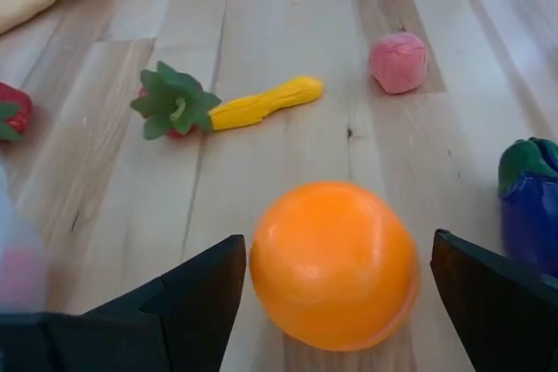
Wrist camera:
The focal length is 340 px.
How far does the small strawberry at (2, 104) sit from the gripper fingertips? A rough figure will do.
185mm.
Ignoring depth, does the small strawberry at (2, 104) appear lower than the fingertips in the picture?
No.
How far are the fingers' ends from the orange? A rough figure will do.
20mm.
